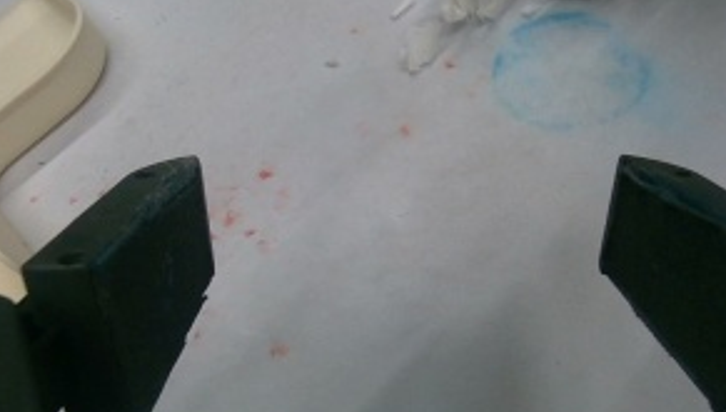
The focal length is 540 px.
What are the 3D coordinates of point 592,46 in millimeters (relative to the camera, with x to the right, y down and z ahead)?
(71, -49, 166)

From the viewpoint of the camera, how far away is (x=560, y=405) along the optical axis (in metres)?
0.114

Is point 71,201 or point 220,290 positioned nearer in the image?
point 220,290

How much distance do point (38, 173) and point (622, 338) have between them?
0.649 ft

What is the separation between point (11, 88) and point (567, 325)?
0.235 meters

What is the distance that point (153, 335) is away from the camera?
7.6cm

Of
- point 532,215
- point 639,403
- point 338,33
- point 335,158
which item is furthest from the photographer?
point 338,33

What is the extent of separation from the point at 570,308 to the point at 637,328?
1.5 centimetres

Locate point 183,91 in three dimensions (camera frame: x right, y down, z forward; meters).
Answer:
(-0.066, -0.042, 0.204)

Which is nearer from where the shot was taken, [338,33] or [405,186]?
[405,186]

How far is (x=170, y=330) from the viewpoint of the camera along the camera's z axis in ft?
0.264

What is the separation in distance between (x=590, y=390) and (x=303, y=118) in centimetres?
11.8

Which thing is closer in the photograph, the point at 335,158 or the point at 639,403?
the point at 639,403

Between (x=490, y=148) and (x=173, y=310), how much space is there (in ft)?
0.340

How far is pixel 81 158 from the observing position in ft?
0.651

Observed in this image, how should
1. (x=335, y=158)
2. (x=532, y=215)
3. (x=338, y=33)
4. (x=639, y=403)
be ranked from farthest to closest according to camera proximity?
(x=338, y=33)
(x=335, y=158)
(x=532, y=215)
(x=639, y=403)

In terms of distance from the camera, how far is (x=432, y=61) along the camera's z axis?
0.180m

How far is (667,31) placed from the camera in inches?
6.37

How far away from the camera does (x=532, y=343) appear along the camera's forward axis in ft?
0.403

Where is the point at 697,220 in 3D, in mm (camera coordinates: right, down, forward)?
(41, 2, 65)

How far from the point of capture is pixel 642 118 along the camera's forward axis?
14.8cm

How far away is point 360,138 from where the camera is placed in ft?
0.557

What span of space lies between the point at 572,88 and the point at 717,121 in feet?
0.128
